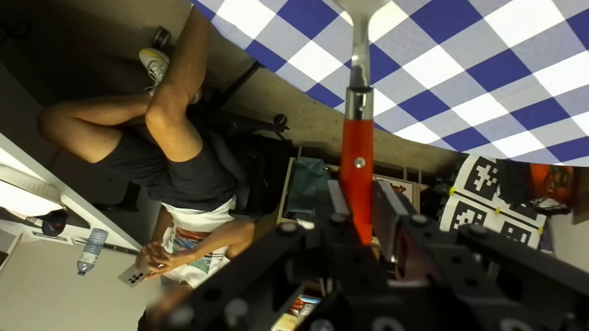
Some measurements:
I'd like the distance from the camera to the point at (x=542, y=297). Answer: About 0.10 m.
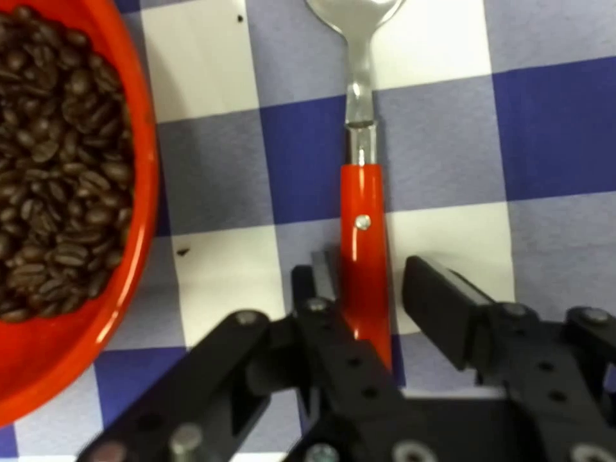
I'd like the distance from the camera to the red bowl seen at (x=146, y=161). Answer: About 0.14 m.
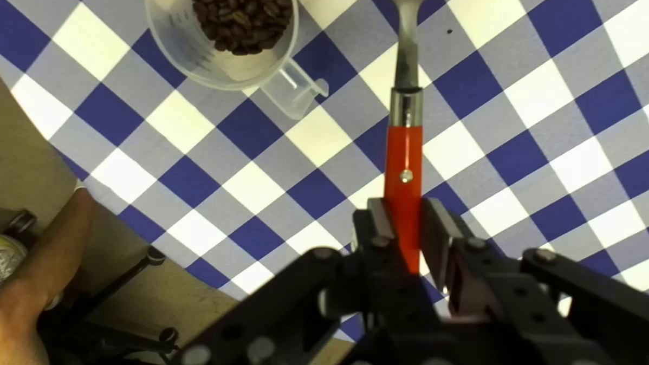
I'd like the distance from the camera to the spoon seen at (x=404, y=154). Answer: About 0.16 m.
